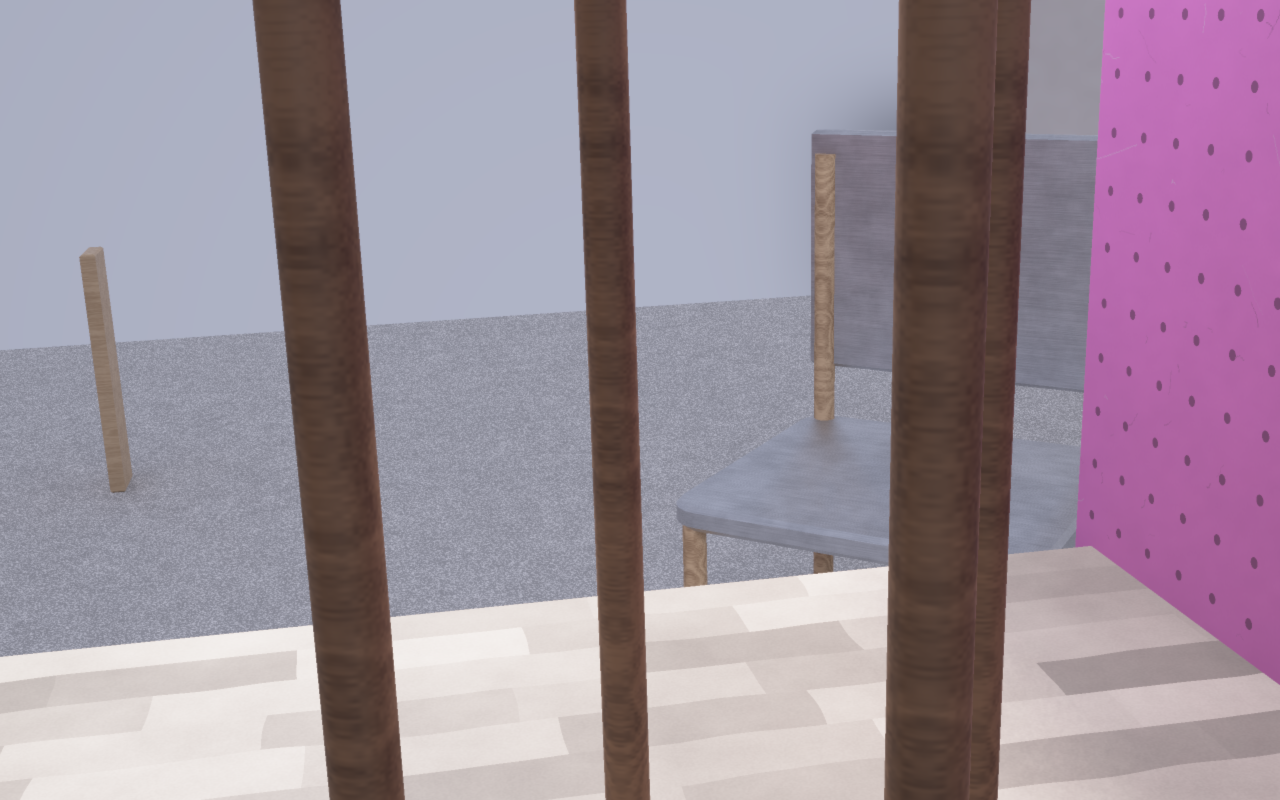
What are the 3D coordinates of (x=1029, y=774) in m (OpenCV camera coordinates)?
(0.103, 0.099, 0.385)

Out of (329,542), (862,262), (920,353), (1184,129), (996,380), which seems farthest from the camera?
(862,262)

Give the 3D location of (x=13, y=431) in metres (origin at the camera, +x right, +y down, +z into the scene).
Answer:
(-1.592, 0.080, 3.712)

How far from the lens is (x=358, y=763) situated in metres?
0.177

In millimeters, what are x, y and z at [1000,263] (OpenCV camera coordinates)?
(61, -23, 247)

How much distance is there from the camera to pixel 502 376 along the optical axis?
4106 mm

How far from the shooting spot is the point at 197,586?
2.689 m

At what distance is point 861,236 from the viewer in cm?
191.4

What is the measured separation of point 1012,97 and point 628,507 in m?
0.103

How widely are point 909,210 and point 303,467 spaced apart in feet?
0.246

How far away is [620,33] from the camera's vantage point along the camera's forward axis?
0.842 ft

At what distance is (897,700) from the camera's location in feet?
0.513

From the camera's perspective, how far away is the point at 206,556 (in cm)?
283.4

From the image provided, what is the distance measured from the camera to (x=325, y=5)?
0.509 ft

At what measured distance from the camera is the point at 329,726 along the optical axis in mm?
177

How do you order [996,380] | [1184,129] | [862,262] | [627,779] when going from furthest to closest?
[862,262] > [1184,129] > [627,779] > [996,380]

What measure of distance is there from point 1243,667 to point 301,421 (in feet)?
1.181

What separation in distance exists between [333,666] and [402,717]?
0.853 feet

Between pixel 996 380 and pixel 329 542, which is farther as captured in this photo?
pixel 996 380

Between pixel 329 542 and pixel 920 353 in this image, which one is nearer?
pixel 920 353

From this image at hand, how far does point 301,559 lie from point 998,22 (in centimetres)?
268.9
